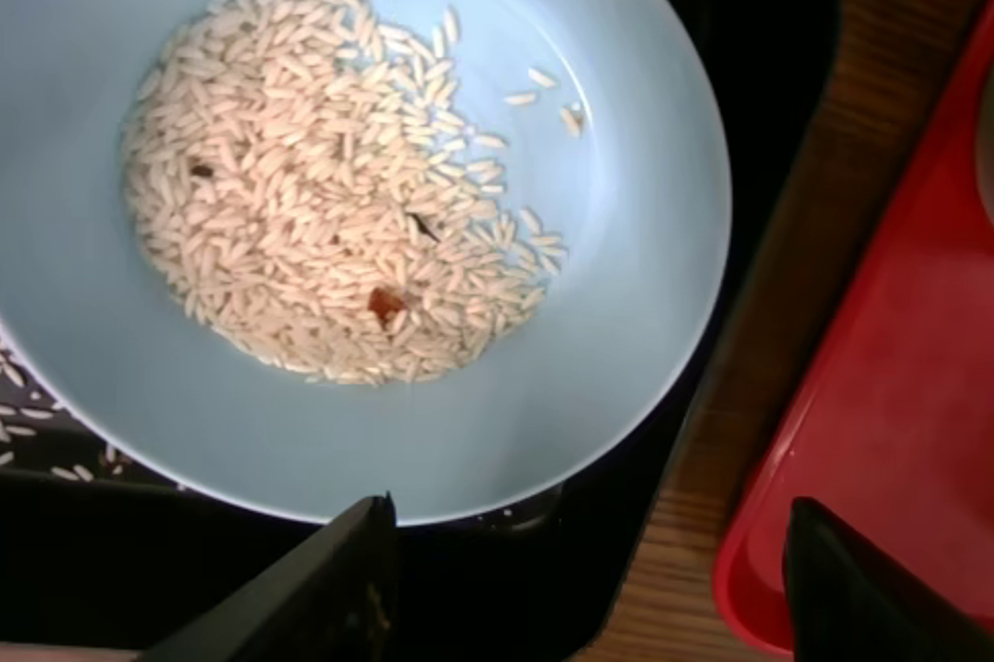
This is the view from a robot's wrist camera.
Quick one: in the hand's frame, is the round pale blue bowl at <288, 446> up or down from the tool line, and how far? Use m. Down 0.021 metres
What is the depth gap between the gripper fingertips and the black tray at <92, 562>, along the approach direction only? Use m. Approx. 0.047 metres
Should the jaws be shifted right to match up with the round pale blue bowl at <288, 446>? No
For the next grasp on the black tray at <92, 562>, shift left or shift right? Left
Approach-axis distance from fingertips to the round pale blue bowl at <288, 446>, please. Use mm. Approx. 45 millimetres
